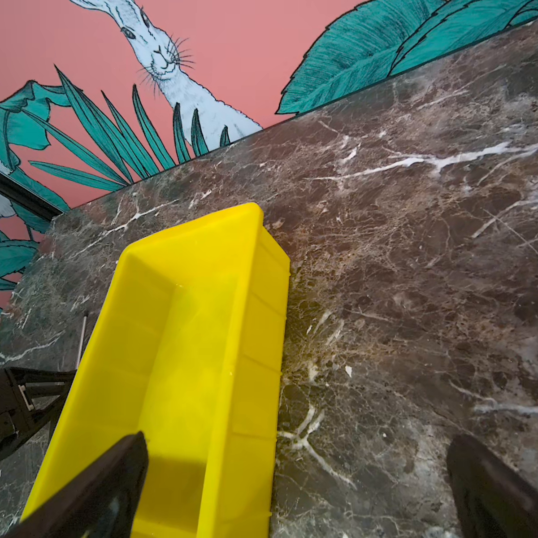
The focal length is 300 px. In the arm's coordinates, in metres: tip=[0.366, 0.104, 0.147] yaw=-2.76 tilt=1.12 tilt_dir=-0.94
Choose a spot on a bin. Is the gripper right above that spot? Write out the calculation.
Bin: at (193, 325)
Spot straight below the gripper: (387, 472)
Offset right in the image ≈ -0.180 m
Offset up in the image ≈ 0.131 m
Image right, in the arm's axes = (cos(yaw), sin(yaw)) = (cos(-2.76), sin(-2.76)) = (-0.928, -0.372)
Image up, in the arm's axes = (-sin(yaw), cos(yaw)) = (0.372, -0.928)
Move = offset right · image right + offset up · image up = -0.180 · (-0.928, -0.372) + 0.131 · (0.372, -0.928) = (0.216, -0.055) m
New position = tip + move = (0.366, 0.104) + (0.216, -0.055) = (0.582, 0.049) m
Length of the move = √(0.216² + (-0.055)²) = 0.223 m
Lined up (within 0.02 m)? 0.223 ≥ 0.02, so no
